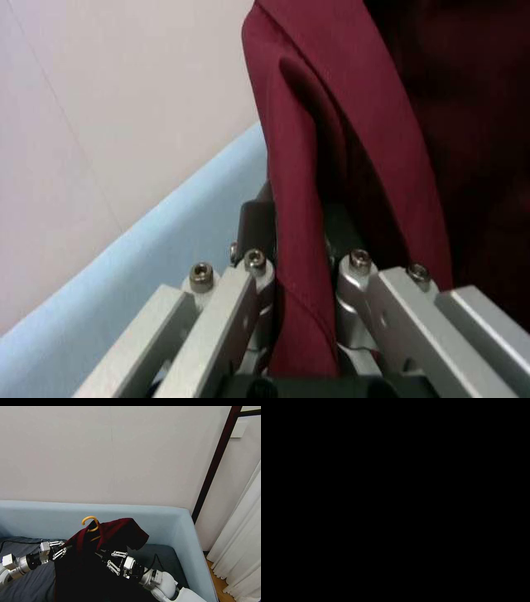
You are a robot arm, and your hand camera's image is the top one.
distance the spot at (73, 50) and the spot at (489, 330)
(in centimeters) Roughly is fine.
Approximately 77 cm.
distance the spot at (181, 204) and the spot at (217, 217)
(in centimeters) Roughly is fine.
Approximately 9 cm.
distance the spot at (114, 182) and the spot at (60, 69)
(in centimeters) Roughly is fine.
Approximately 21 cm.
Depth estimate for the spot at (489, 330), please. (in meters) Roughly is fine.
It's 0.07 m away.
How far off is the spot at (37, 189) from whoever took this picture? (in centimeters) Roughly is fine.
It's about 55 cm away.
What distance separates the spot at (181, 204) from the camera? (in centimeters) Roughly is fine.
64 cm.
